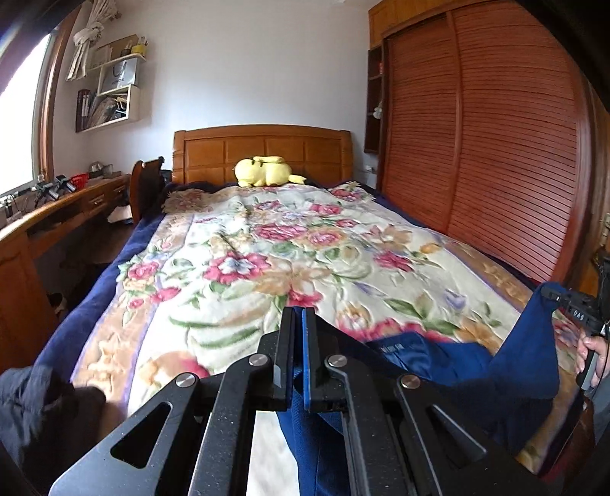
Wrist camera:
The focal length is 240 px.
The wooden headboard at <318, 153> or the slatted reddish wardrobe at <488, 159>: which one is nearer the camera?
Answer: The slatted reddish wardrobe
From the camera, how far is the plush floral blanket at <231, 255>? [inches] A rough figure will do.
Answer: 27 in
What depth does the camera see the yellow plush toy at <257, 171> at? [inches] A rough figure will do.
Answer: 52 in
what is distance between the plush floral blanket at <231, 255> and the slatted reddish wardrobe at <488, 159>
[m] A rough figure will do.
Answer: 1.04 m
